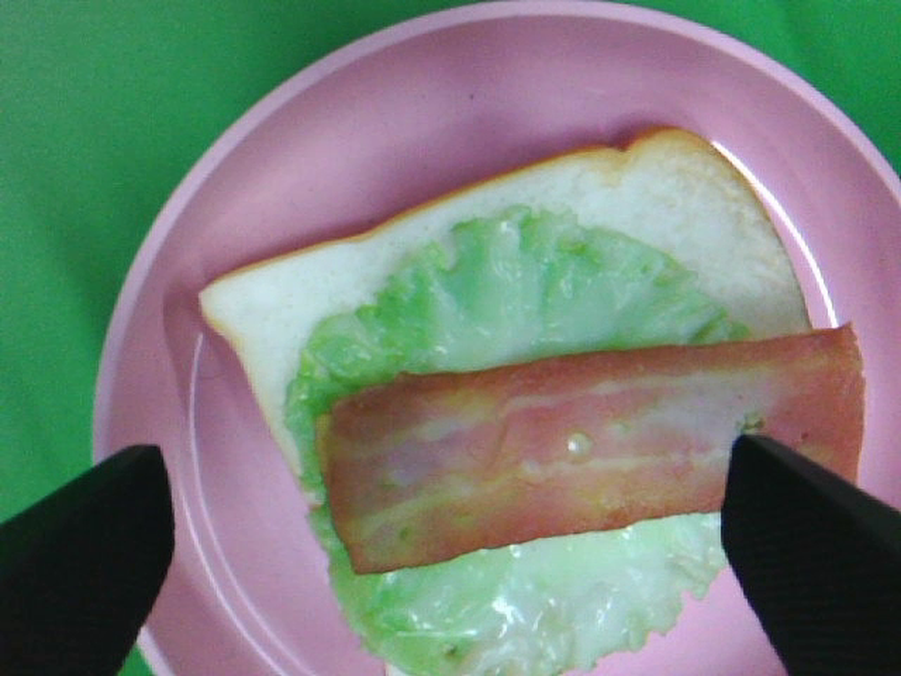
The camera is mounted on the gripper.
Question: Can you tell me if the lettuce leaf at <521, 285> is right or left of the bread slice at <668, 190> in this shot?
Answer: left

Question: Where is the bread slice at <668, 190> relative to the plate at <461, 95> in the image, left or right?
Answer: right

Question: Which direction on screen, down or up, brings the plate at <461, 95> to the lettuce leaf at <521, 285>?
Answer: down

